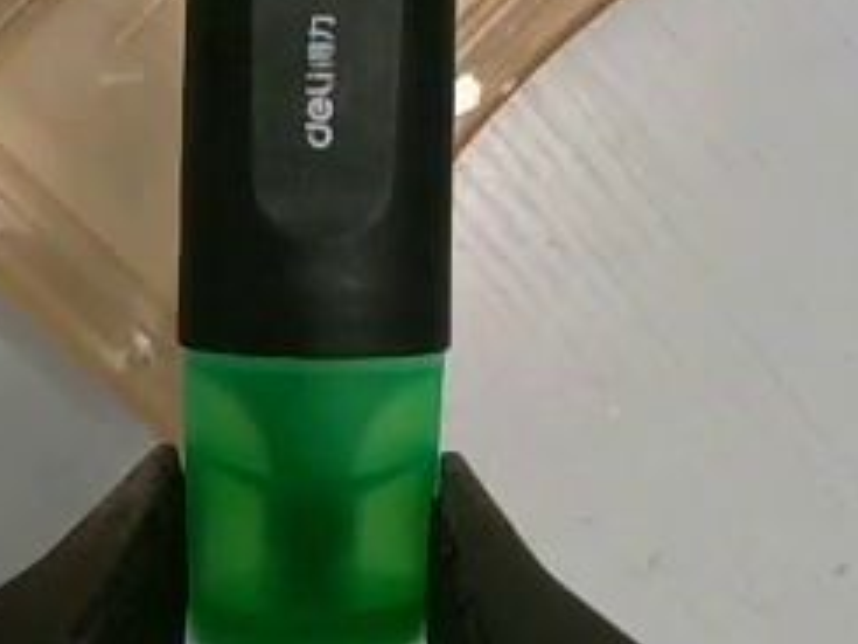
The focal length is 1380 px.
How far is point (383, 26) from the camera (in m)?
0.127
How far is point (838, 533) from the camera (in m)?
0.302
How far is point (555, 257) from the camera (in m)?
0.282
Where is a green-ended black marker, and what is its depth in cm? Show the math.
Location: (316, 134)
Opposite edges: (186, 111), (449, 116)
Size in pixels = √((449 - 186)² + (116 - 111)²) = 263 px
Real size ≈ 2.5 cm
Distance = focal length · real size / size in pixels = 1380 · 2.5 / 263 = 13.1 cm
